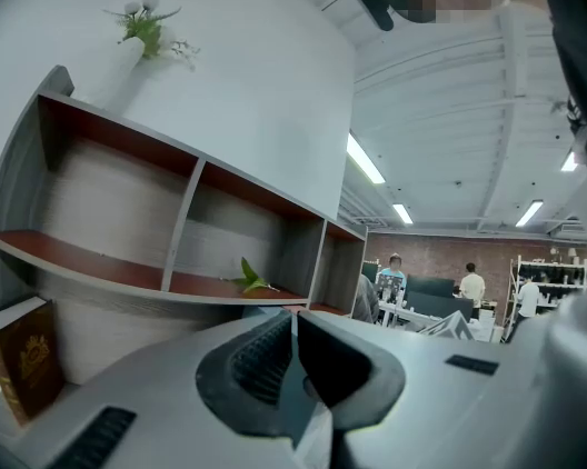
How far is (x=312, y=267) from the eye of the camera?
15.89 inches

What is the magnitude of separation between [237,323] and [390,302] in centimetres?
259.4

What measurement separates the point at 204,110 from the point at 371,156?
260.5cm

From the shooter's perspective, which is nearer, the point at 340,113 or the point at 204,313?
the point at 204,313

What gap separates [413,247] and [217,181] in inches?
209.81

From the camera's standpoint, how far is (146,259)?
10.55 inches

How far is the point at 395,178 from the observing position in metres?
2.662

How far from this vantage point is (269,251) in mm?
468

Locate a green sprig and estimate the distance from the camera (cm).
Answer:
(250, 277), 36.6 cm

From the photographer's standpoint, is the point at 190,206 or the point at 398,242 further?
the point at 398,242

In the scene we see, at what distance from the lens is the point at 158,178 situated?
0.901 feet

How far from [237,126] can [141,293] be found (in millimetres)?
430

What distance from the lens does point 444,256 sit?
3.603 metres

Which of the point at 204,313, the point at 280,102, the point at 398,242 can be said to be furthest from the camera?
the point at 398,242

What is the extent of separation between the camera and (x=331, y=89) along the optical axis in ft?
2.139

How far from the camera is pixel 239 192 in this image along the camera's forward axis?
356 mm

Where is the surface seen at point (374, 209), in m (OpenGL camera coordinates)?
(2.116, 0.646, -4.125)

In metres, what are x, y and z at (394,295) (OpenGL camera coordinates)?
(1.411, -0.861, -2.097)

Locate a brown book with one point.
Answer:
(26, 357)
